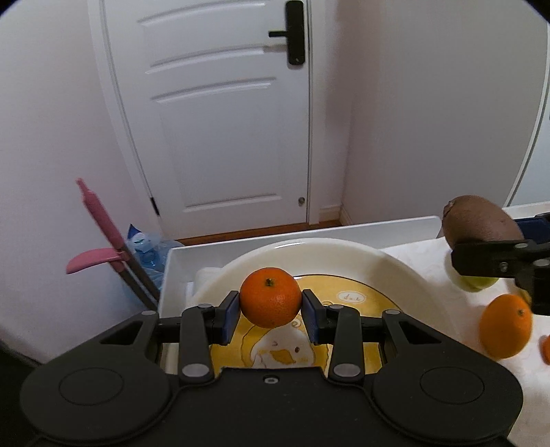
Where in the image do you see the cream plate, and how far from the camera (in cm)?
395,271, 18.1 cm
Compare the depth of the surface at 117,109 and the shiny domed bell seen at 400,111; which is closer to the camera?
no shiny domed bell in this image
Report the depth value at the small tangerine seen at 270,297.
12.9 cm
